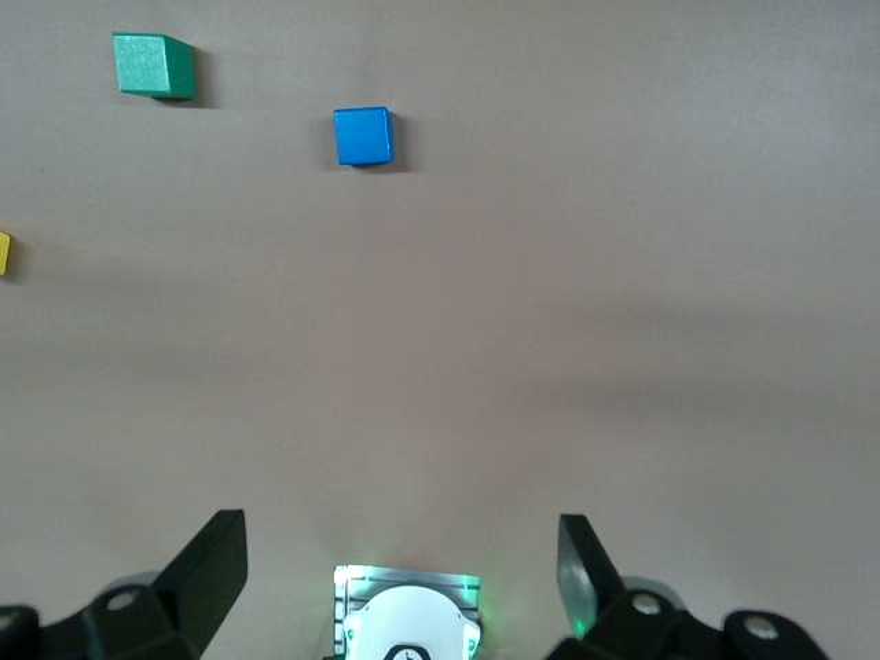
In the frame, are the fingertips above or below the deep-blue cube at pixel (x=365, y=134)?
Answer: The fingertips appear below the deep-blue cube at pixel (x=365, y=134) in the frame.
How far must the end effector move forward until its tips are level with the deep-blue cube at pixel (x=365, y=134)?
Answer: Still 36.3cm.
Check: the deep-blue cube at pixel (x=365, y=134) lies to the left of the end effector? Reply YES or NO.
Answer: YES
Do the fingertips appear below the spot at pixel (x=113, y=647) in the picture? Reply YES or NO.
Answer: NO.
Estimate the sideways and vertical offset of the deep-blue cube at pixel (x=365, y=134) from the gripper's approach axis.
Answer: The gripper should go 6.0cm to the left and 20.6cm up.
